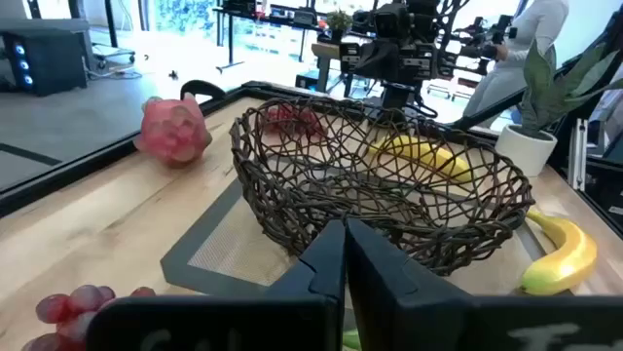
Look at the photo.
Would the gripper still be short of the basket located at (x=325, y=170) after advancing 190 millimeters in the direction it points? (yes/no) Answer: Yes
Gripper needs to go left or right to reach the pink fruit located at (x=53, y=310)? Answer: Left
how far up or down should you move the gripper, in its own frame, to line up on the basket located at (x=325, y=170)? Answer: 0.102 meters down
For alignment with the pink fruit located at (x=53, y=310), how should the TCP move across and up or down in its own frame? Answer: 0.178 meters left and 0.092 meters down
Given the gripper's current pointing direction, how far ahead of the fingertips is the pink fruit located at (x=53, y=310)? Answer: 0.062 meters
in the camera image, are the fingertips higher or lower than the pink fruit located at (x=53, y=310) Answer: Higher
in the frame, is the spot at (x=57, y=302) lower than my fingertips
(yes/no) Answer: Yes
